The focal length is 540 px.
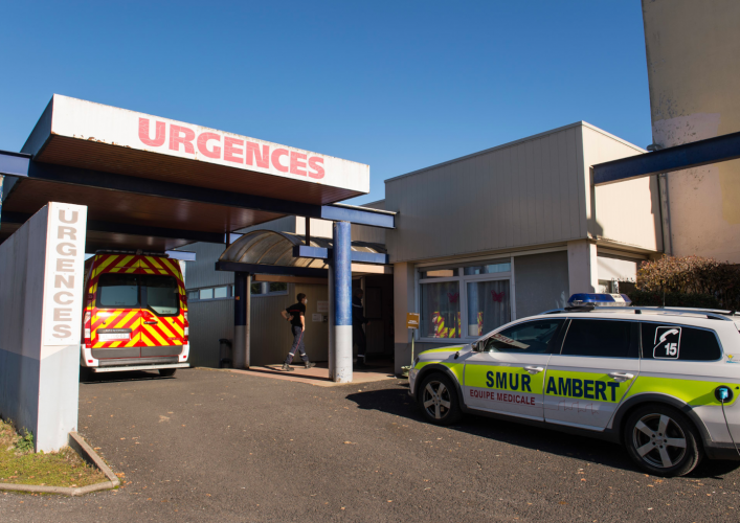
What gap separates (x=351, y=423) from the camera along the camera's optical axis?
7.00 m

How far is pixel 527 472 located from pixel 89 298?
900cm

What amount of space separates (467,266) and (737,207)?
19.0ft

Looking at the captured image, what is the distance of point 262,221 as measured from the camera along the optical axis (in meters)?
13.5

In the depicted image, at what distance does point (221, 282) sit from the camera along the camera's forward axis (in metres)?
20.1

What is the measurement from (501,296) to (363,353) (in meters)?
4.48

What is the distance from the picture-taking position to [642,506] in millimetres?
4191

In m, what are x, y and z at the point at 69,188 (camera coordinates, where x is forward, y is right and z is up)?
(9.91, -5.55, 1.34)

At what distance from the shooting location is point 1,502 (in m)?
4.25

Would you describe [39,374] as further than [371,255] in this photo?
No

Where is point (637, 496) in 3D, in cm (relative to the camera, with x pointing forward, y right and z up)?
(441, 220, -193)

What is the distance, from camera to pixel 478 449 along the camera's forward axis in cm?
580

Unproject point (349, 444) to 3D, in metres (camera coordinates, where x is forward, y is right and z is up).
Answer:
(6.00, -0.23, -2.04)

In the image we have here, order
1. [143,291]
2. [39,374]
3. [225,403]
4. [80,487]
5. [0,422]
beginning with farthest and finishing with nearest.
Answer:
[143,291] > [225,403] > [0,422] > [39,374] > [80,487]

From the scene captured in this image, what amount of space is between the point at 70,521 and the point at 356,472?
2.35 meters

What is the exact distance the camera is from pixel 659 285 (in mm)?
10008

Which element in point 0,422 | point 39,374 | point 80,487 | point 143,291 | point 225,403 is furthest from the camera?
point 143,291

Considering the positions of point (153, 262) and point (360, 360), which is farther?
point (360, 360)

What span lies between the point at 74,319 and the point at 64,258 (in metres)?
0.66

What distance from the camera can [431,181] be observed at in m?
12.4

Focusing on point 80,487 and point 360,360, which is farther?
point 360,360

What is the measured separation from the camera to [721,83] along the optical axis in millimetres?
11789

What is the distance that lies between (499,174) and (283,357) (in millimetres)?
8999
